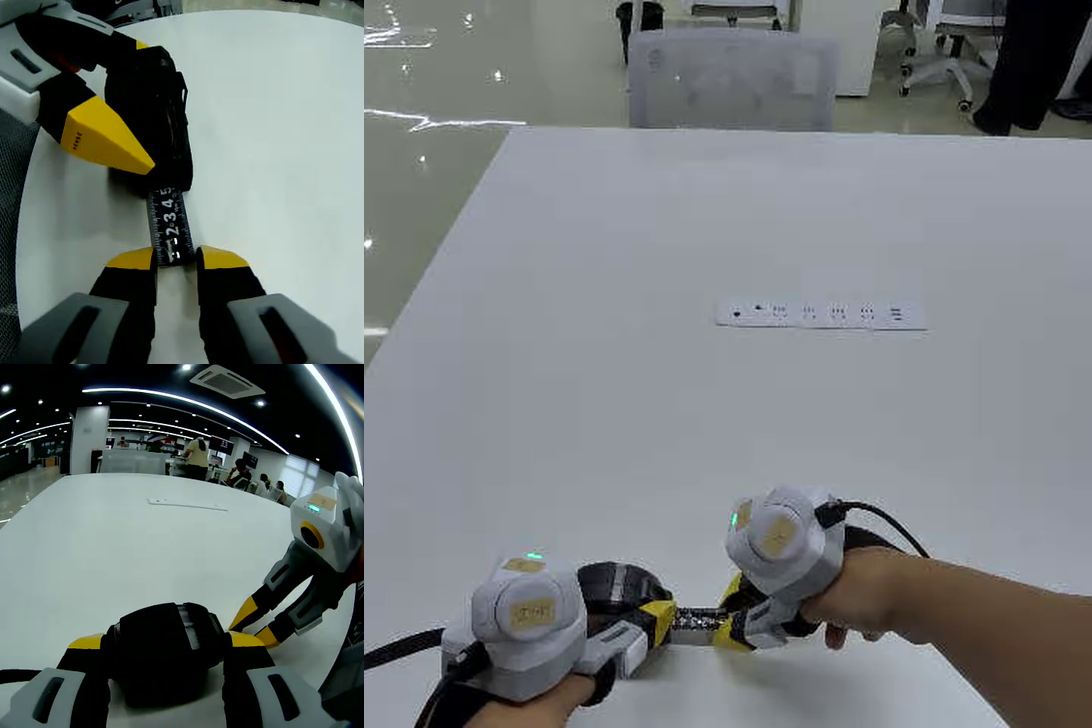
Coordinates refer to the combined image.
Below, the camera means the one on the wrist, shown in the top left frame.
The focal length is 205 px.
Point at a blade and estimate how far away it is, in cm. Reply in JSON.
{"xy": [169, 217], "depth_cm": 12.7}
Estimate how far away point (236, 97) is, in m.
0.207
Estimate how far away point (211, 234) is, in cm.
13.1
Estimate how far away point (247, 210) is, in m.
0.138
